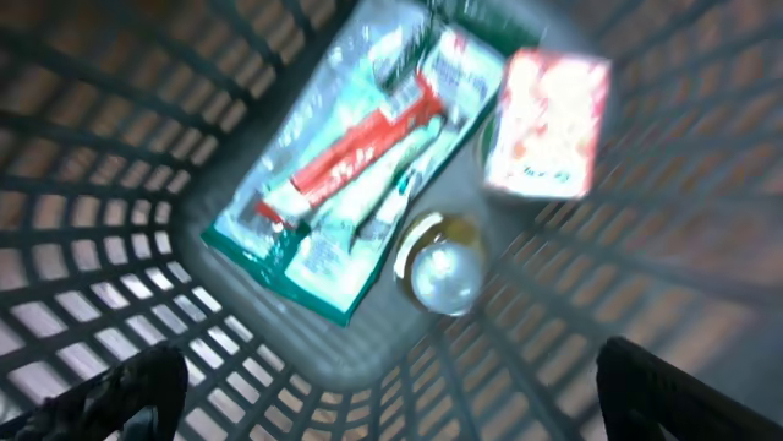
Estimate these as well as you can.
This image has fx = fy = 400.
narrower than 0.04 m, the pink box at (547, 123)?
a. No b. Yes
a. No
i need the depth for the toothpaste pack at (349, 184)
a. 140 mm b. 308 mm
b. 308 mm
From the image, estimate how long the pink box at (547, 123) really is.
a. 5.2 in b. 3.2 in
b. 3.2 in
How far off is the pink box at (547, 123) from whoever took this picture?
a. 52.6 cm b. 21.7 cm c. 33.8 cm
b. 21.7 cm
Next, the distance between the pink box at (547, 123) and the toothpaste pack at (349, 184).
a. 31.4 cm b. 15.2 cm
b. 15.2 cm
